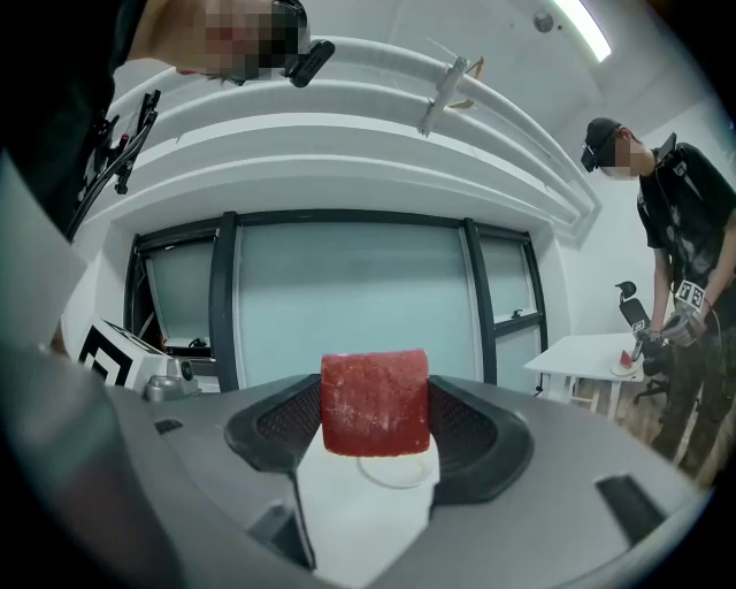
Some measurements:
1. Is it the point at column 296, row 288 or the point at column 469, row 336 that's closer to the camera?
point at column 296, row 288
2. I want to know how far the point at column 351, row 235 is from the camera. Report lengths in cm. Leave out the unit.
106.1
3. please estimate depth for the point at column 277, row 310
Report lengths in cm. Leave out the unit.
90.1
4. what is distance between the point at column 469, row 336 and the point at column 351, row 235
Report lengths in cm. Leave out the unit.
109.7
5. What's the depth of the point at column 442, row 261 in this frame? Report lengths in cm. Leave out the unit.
118.6
